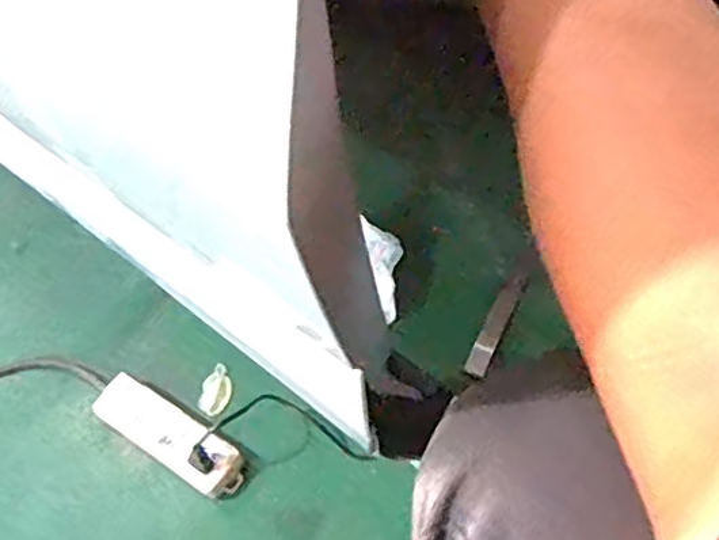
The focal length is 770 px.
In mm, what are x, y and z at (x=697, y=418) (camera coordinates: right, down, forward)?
(107, 47, 242)

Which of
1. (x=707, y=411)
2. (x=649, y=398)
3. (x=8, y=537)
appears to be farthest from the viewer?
(x=8, y=537)

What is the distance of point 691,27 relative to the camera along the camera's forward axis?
0.27 meters

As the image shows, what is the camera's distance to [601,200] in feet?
0.91

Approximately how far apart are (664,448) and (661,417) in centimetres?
1.1

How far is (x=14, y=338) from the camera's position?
3.104ft

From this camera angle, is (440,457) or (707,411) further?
(440,457)

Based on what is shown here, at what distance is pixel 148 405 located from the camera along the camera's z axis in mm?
817

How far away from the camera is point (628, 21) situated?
26.5 cm

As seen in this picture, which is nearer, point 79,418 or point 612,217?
point 612,217

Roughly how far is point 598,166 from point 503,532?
14.4cm

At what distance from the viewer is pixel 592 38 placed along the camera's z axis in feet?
0.87

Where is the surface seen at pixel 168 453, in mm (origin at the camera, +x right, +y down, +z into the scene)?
(-198, 191, 794)

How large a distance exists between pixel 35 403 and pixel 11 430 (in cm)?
3.7

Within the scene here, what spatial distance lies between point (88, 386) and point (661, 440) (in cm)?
73.4

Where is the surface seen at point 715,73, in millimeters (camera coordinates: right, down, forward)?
(125, -69, 269)

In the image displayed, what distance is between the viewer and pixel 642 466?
0.864 feet

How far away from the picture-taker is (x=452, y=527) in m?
0.31

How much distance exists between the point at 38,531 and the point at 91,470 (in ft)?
0.25

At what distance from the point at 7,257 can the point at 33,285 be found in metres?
0.06

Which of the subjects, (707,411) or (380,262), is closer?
(707,411)

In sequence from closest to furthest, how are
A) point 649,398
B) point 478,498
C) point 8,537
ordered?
point 649,398, point 478,498, point 8,537

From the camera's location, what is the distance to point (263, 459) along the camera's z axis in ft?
2.62
